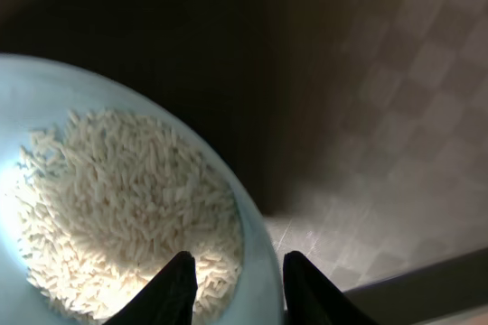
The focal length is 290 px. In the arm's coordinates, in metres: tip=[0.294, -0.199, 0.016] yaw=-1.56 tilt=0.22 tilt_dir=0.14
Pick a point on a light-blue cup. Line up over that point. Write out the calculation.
Light-blue cup: at (12, 93)
Spot straight below the gripper: (234, 246)
Offset right in the image ~ -0.066 m
Offset up in the image ~ 0.054 m
Image right, in the arm's axes = (cos(yaw), sin(yaw)) = (cos(-1.56), sin(-1.56)) = (0.011, -1.000)
Image up, in the arm's axes = (-sin(yaw), cos(yaw)) = (1.000, 0.011)
Move = offset right * image right + offset up * image up = -0.066 * (0.011, -1.000) + 0.054 * (1.000, 0.011) = (0.053, 0.067) m
Goal = tip + move = (0.294, -0.199) + (0.053, 0.067) = (0.347, -0.132) m
Distance to move = sqrt(0.053**2 + 0.067**2) = 0.085 m
Lined up before moving (within 0.02 m)? 0.085 >= 0.02, so no
